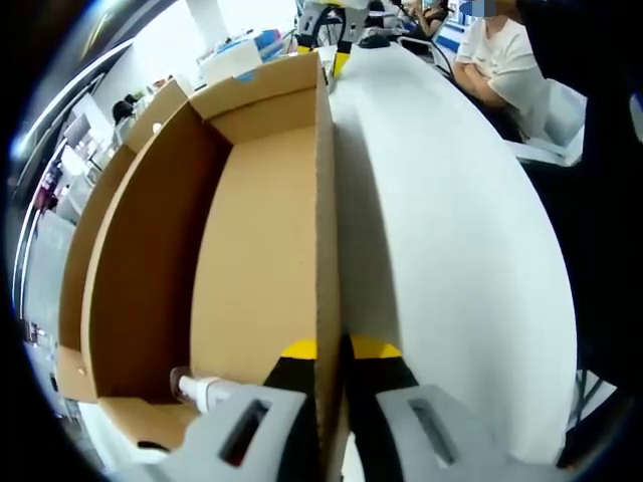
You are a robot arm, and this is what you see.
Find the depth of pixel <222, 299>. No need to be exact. 6 inches.
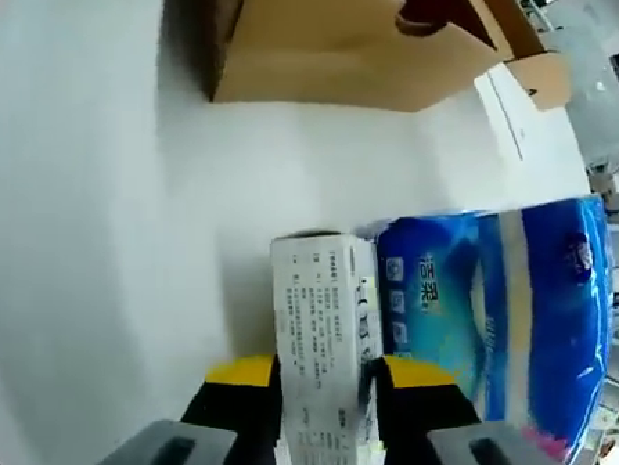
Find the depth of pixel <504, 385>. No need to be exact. 4 inches.
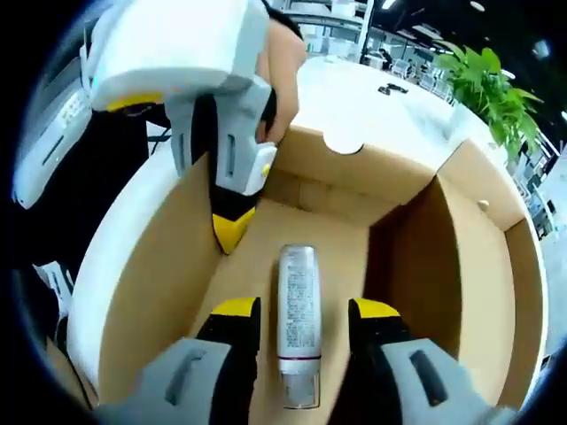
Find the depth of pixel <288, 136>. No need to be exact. 5 inches.
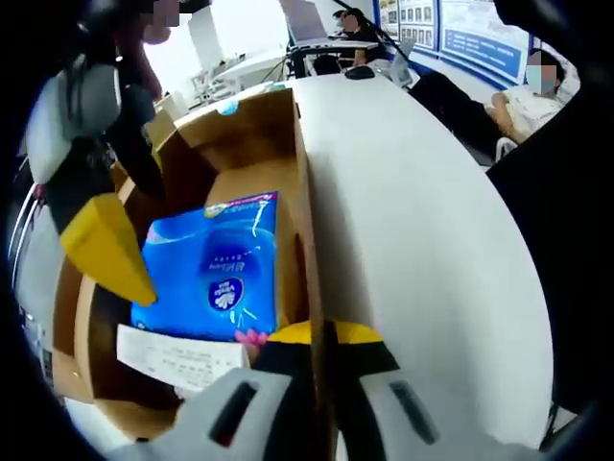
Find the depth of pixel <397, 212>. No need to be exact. 7 inches.
